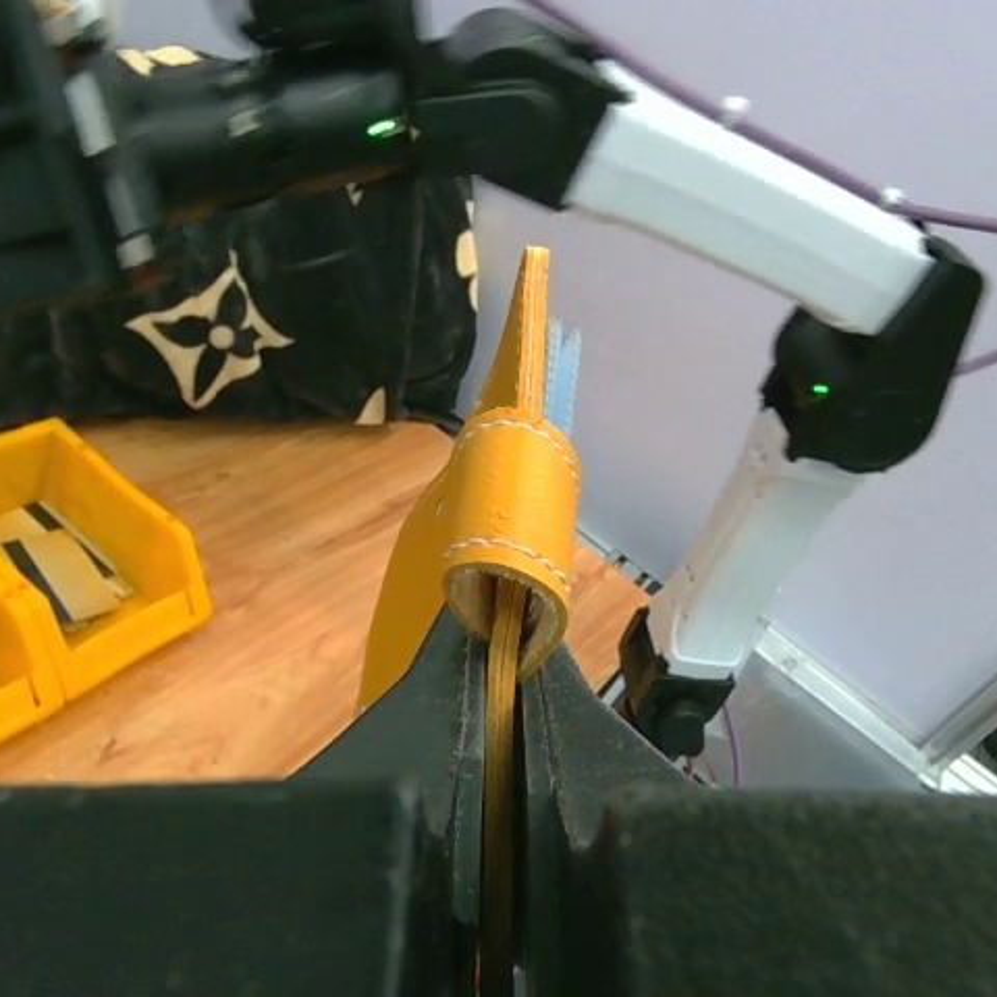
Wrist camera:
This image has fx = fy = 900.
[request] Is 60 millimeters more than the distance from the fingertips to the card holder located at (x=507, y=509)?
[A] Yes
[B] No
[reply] A
